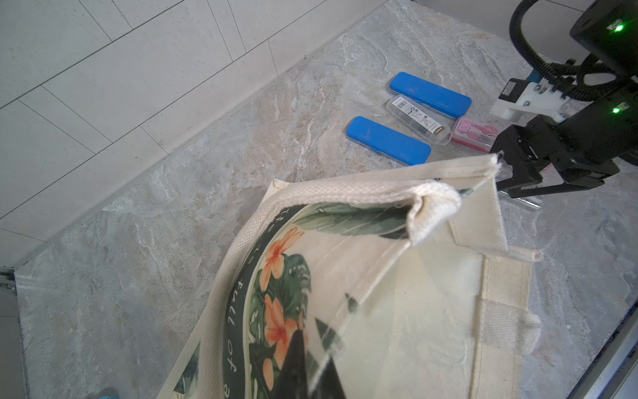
Estimate depth: the pink case near (473, 132). I need it in cm. Reply in plain English. The depth of the pink case near (473, 132) is 43.0 cm.
Quick sanity check: the spot at pixel (136, 211) more than 70 cm out from the camera? No.
what depth is the spot at pixel (135, 298) at
I need it in cm. Reply in plain English. The picture puts the spot at pixel (135, 298) at a depth of 36.5 cm.
What's the distance from my viewpoint to the spot at pixel (328, 368) (cm)? Reply in plain English. The camera depth at the spot at pixel (328, 368) is 6.6 cm.
Depth estimate for the spot at pixel (104, 125), please. I need it in cm. Reply in plain English. In camera coordinates, the spot at pixel (104, 125) has a depth of 40.9 cm.
i need the depth for the spot at pixel (65, 292)
I need it in cm. Reply in plain English. The range from the camera to the spot at pixel (65, 292) is 38.2 cm.
Tell me the distance between the camera and the spot at pixel (95, 110). I need it in cm. Reply in plain English. The depth of the spot at pixel (95, 110) is 38.9 cm.
Please give distance of the spot at pixel (104, 125) from the pink case near (473, 132). I need it in cm. Reply in plain English. Measured in 3D, the distance from the spot at pixel (104, 125) to the pink case near (473, 132) is 68.5 cm.
